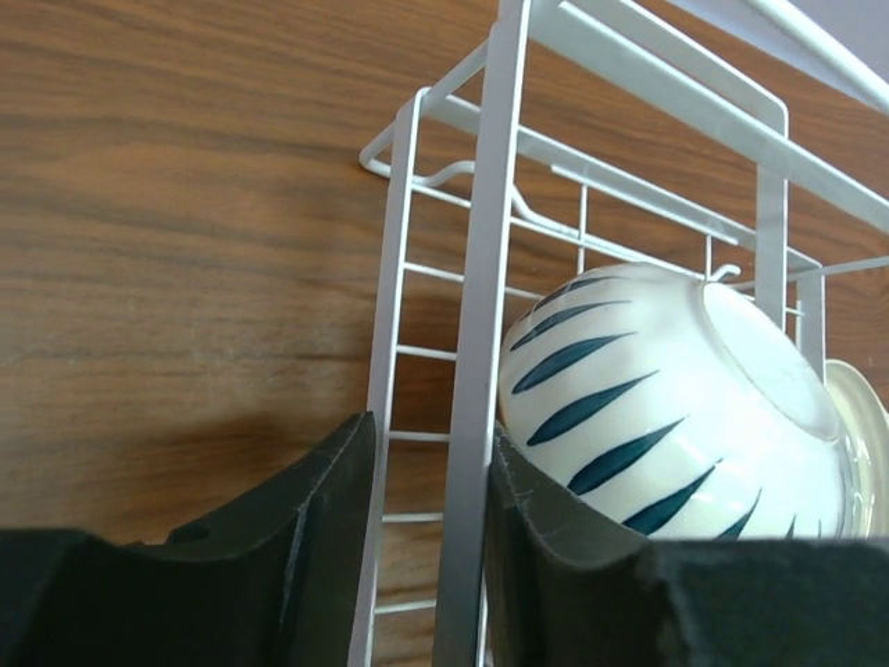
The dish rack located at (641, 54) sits 11.6 centimetres from the gripper's fingertips.
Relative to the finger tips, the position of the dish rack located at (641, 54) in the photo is higher.
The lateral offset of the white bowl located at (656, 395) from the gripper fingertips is 5.6 centimetres right.
